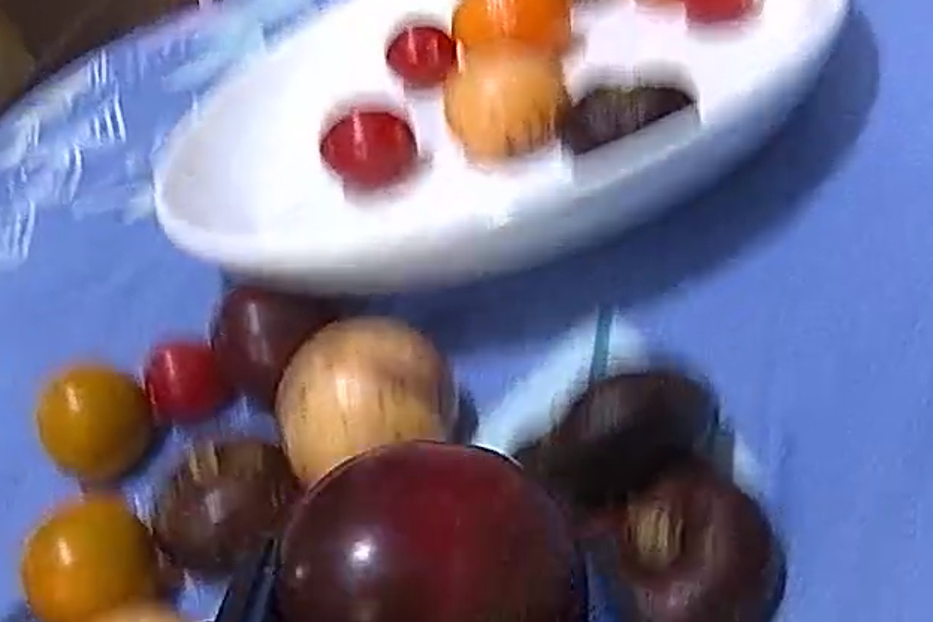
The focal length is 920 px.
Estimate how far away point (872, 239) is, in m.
0.220
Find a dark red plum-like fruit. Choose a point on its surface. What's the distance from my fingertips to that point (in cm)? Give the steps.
Where the fingertips would meet: at (440, 581), depth ≈ 12.9 cm
Dark red plum-like fruit: at (425, 586), depth ≈ 10.0 cm
Ahead = object depth − fingertip depth = 10.0 − 12.9 = -2.9 cm
Right of the fingertips ≈ -0.2 cm
Down from the fingertips ≈ -0.8 cm
Distance = √(ahead² + right² + down²) = √((-2.9)² + (-0.2)² + (-0.8)²) = 3.0 cm
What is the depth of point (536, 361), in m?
0.241
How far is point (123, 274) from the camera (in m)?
0.393
